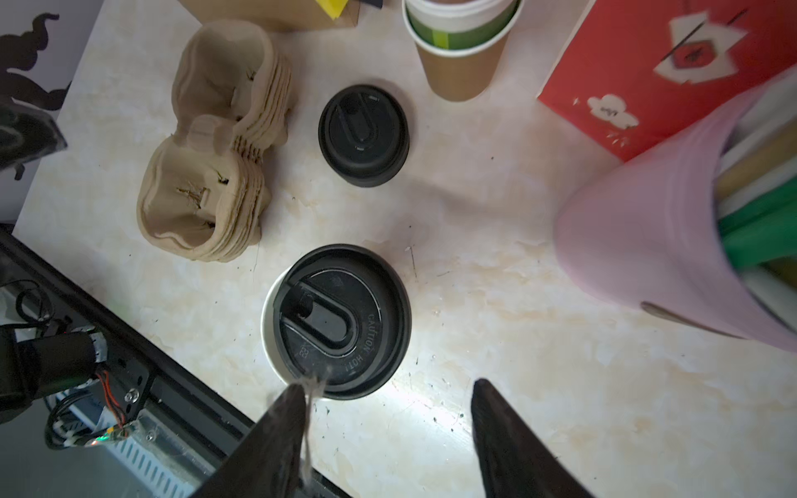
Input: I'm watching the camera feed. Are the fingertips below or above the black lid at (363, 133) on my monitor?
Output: below
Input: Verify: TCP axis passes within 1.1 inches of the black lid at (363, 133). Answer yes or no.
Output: no
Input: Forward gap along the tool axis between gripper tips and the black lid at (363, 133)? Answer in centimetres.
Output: around 21 centimetres
